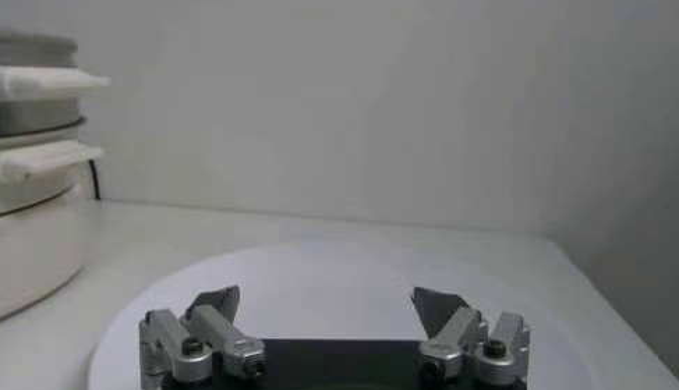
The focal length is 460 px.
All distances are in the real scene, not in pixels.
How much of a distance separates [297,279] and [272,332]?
75mm

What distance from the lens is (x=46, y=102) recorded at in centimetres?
34.6

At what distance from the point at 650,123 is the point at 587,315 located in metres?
0.268

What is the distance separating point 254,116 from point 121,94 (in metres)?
0.197

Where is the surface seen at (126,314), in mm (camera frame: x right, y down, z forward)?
(-149, 83, 307)

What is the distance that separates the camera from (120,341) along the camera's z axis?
0.285 metres

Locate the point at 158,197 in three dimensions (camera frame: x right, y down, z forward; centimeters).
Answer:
(-26.6, 0.3, 65.1)

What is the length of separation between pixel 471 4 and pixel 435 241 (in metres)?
0.278

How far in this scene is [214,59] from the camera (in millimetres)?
593

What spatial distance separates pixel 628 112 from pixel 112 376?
0.578 meters

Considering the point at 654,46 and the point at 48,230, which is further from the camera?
the point at 654,46

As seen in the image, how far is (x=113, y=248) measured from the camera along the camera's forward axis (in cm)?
48.8

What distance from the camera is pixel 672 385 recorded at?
0.324m

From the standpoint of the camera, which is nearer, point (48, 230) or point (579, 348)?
point (579, 348)

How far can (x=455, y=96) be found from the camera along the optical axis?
1.835ft

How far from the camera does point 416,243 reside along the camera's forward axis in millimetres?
554

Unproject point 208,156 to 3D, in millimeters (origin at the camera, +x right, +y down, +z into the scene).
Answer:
(-184, -53, 624)

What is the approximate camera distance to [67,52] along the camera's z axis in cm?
36.9

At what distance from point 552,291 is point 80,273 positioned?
45.4 centimetres

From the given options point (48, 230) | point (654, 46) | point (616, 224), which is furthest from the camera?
point (616, 224)

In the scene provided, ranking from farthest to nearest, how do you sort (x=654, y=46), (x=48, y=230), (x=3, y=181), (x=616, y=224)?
(x=616, y=224) → (x=654, y=46) → (x=48, y=230) → (x=3, y=181)

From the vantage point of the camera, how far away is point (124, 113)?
0.625 meters
